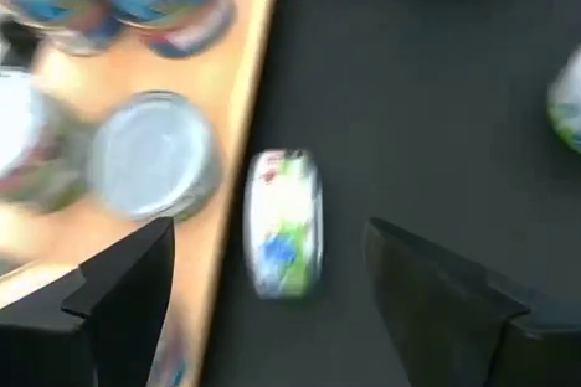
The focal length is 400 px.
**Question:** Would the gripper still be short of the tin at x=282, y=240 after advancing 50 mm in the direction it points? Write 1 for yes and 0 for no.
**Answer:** 1

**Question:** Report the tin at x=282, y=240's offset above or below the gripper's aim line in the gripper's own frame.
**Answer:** down: 49 mm

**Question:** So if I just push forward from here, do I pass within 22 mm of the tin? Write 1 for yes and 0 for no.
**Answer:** 0

